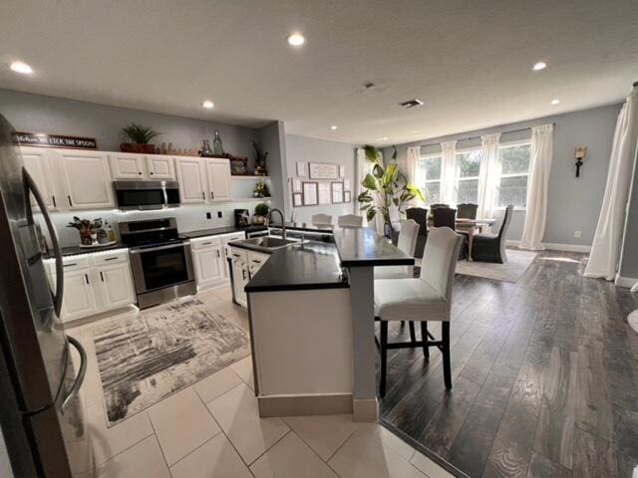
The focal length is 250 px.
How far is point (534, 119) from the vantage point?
16.9ft

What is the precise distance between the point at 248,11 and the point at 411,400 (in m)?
2.84

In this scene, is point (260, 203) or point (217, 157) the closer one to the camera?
point (217, 157)

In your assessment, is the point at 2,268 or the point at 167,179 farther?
the point at 167,179

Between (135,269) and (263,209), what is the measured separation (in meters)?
2.19

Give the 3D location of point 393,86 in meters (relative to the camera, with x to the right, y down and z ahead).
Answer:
(0.90, -1.85, 3.06)

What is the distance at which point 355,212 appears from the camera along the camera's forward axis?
7293 mm

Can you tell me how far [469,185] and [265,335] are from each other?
21.3 ft

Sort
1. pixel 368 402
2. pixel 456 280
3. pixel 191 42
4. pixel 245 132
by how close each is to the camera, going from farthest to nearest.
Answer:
pixel 245 132 → pixel 456 280 → pixel 191 42 → pixel 368 402

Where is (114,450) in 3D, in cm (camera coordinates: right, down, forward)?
(-116, 120, 144)

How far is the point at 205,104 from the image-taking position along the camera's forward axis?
11.1 ft

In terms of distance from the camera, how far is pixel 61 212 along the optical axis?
2.95 m

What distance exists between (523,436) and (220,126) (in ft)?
16.5

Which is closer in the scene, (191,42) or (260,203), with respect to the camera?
(191,42)

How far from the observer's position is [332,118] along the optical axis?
4289mm

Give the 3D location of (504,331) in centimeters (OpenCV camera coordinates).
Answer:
(178, 88, 243)

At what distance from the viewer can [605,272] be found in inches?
139

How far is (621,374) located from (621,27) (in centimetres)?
275

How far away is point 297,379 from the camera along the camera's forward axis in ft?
5.13

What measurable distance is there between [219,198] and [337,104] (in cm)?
231

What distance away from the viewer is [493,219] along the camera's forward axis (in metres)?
5.55

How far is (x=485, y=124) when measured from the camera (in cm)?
539

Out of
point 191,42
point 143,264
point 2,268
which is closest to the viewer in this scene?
point 2,268
